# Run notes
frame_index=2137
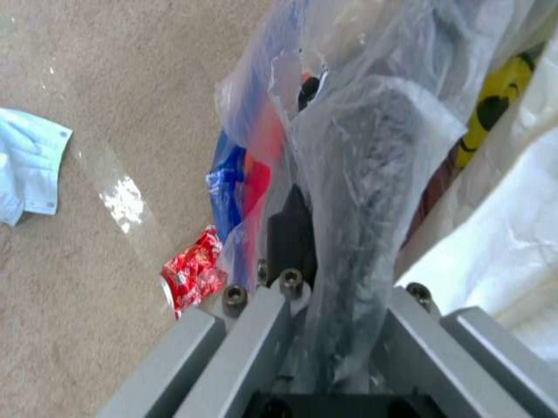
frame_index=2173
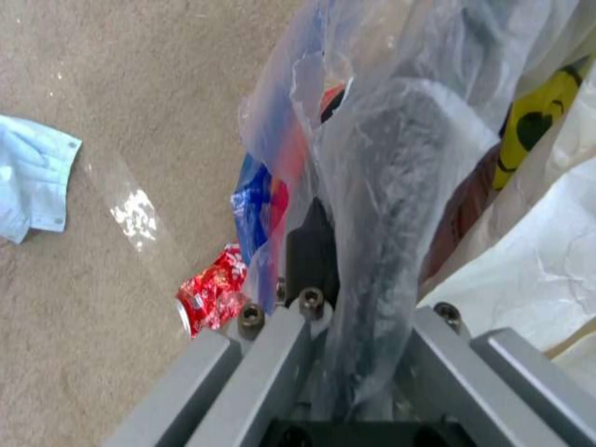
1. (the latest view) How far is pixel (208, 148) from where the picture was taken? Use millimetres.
400
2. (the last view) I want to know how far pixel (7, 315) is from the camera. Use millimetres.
342
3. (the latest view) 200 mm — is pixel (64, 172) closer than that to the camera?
No
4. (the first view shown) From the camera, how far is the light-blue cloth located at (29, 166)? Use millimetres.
341
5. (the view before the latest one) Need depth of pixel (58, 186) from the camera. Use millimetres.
361
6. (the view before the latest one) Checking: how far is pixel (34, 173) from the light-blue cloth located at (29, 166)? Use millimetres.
8
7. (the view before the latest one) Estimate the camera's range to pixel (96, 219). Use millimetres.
371
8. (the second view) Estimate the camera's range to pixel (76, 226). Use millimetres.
360
